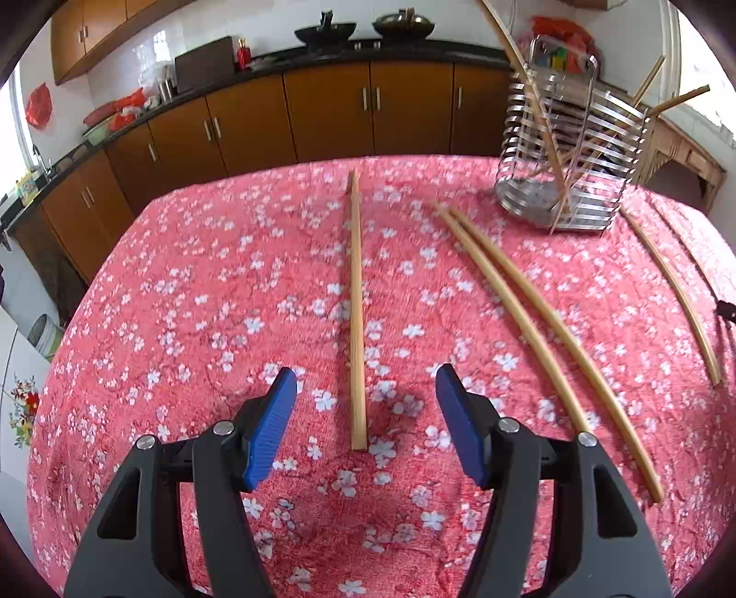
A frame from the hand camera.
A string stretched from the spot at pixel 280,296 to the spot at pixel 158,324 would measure 0.096 m.
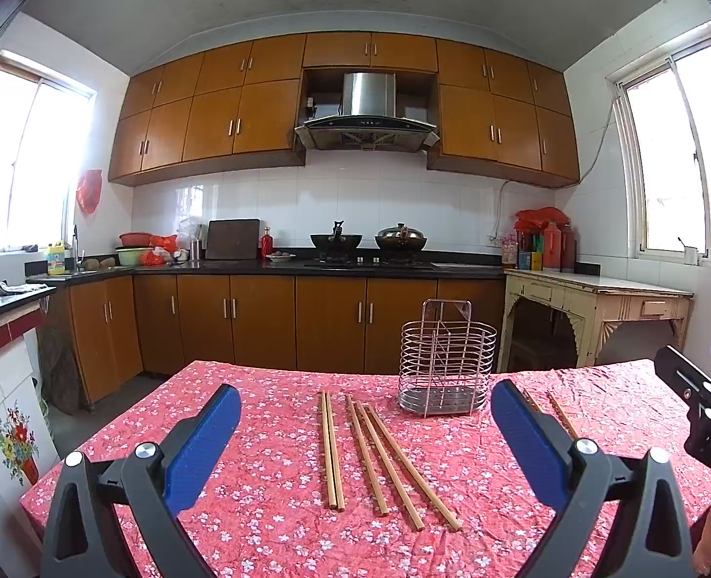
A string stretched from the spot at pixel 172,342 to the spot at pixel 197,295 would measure 0.381 m.
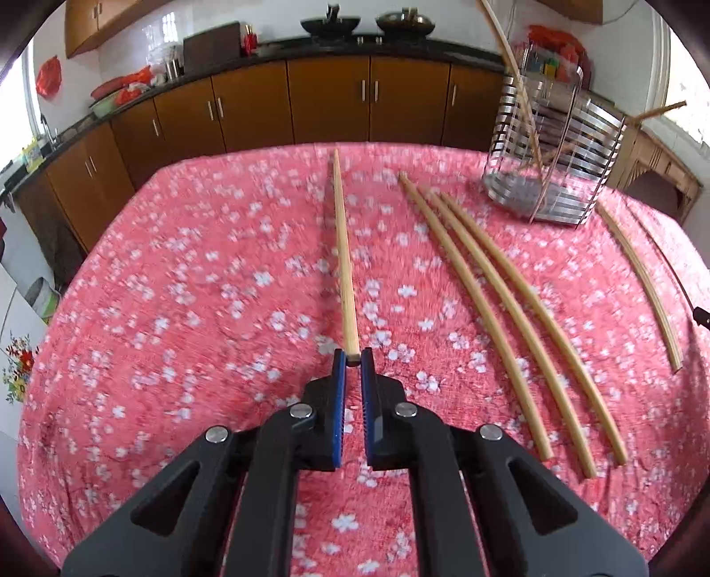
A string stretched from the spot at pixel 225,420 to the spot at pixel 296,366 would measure 0.047 m.
